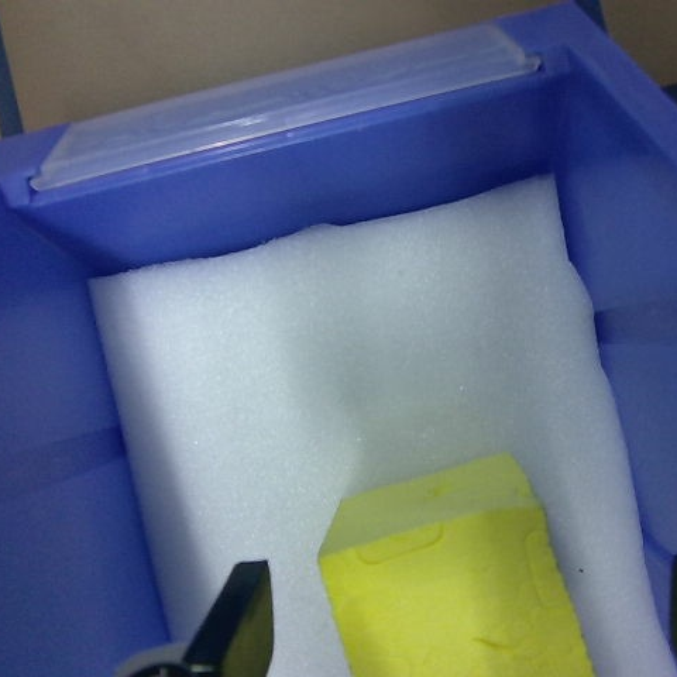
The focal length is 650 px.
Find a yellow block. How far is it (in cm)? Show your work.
Position in the image: (444, 584)
Endpoints: (339, 625), (555, 561)
Size in pixels = sqrt((555 - 339)^2 + (625 - 561)^2) = 225 px
Physical size: about 5.8 cm
Depth = focal length * physical size / size in pixels = 650 * 5.8 / 225 = 16.8 cm
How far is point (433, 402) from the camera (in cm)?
22.7
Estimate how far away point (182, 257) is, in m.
0.23
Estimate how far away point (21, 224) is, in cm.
19.8
